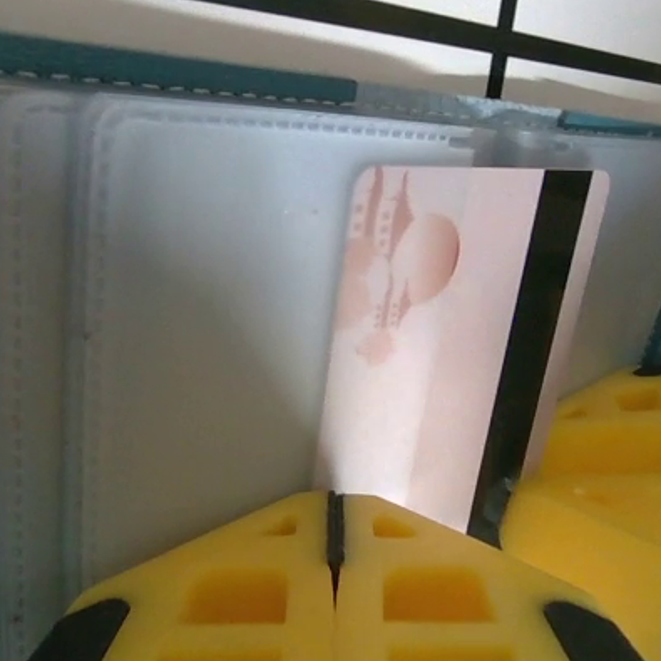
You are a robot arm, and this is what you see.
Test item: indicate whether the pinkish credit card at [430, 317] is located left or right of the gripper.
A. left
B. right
B
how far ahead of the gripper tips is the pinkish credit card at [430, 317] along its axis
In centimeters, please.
1.3 centimeters
